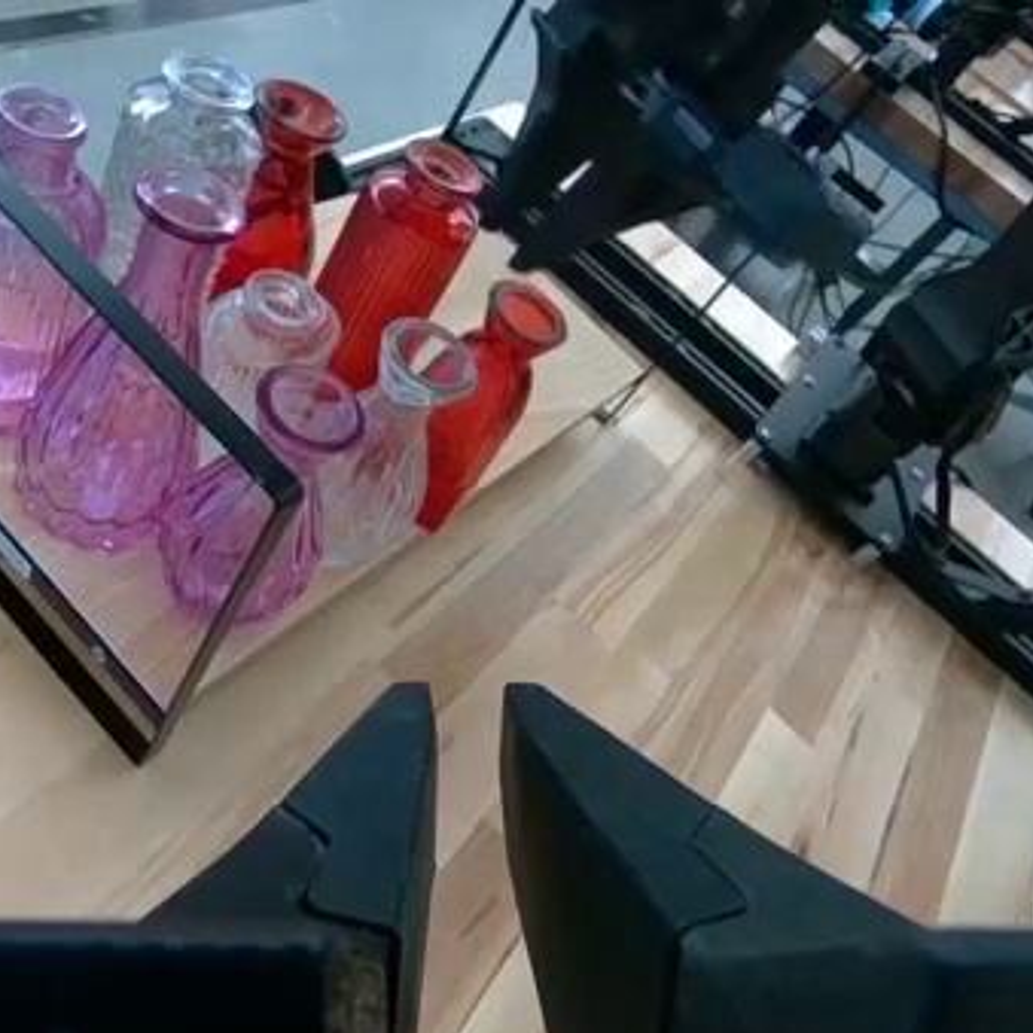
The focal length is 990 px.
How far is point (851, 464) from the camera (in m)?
0.674
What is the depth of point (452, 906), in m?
0.411
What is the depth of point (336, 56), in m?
2.699
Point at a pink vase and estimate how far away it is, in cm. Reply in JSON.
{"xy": [309, 409], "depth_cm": 31.8}
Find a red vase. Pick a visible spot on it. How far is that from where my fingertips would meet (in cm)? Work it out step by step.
Where the fingertips would meet: at (478, 729), depth ≈ 11.0 cm
Red vase: at (412, 223), depth ≈ 40.1 cm
Ahead = object depth - fingertip depth = 40.1 - 11.0 = 29.1 cm
Right of the fingertips ≈ 0.0 cm
Down from the fingertips ≈ -15.4 cm
Straight-line distance = √(ahead² + right² + down²) = √(29.1² + 0.0² + (-15.4)²) = 32.9 cm
